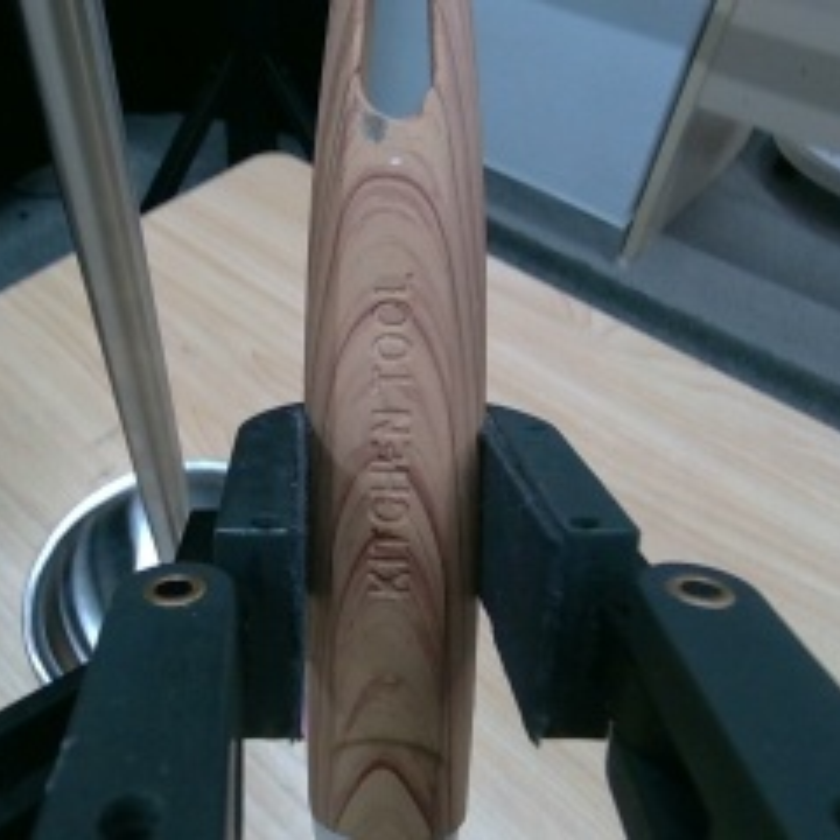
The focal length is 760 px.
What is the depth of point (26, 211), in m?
1.63
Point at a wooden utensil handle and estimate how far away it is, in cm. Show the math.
Location: (393, 306)
Endpoints: (313, 420), (481, 420)
Span in the image = 481 − 313 = 168 px
Actual span ≈ 2.1 cm
Distance = focal length × actual span / span in the image = 760 × 2.1 / 168 = 9.5 cm
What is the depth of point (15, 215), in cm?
162.1
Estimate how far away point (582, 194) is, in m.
1.48
